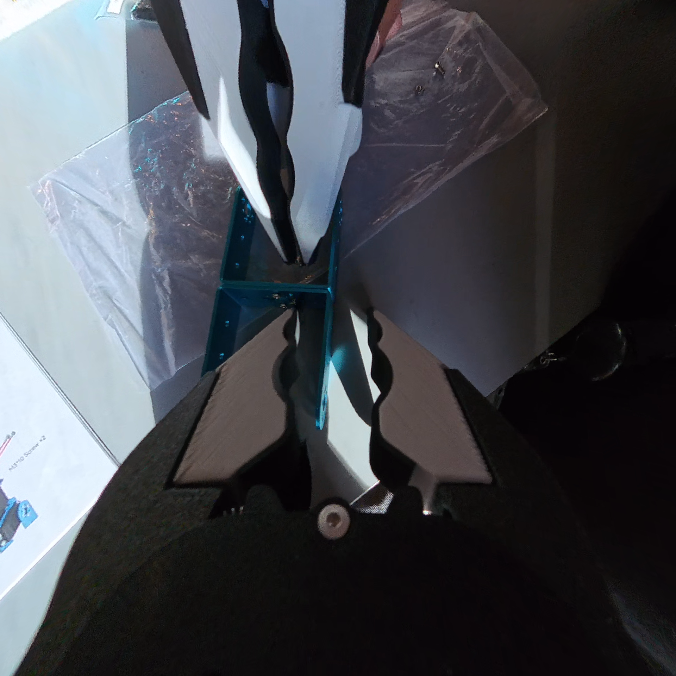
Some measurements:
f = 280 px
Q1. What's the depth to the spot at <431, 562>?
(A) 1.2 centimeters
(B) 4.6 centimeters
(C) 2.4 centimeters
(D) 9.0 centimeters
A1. B

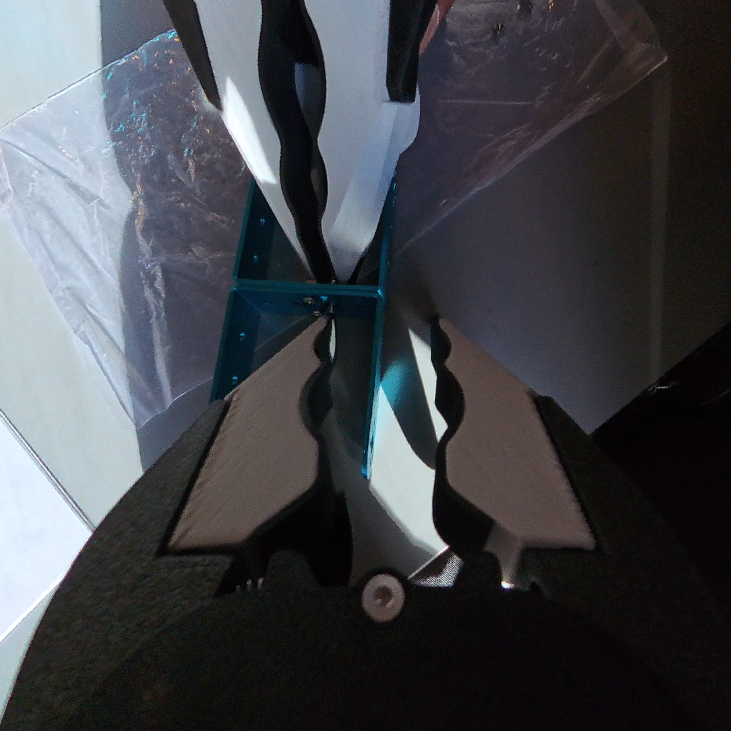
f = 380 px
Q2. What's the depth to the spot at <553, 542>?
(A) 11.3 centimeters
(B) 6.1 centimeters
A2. B

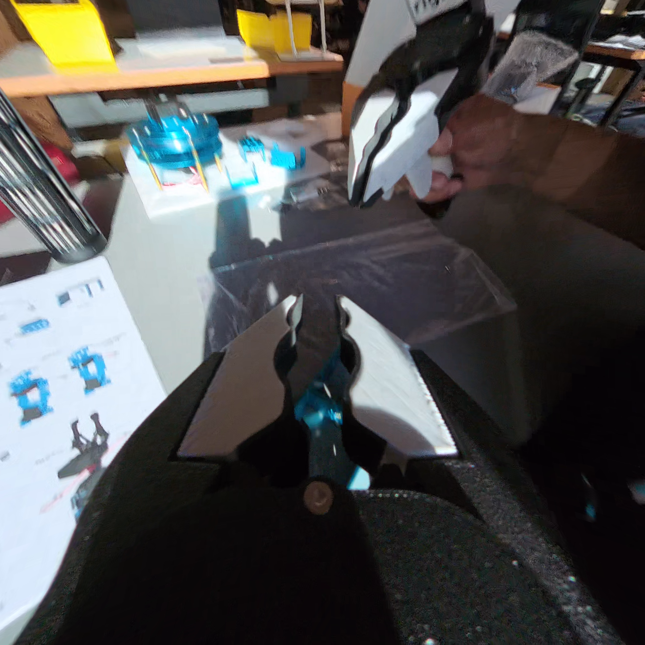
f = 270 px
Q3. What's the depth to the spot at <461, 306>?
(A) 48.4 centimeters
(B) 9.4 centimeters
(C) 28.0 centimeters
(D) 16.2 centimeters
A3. C

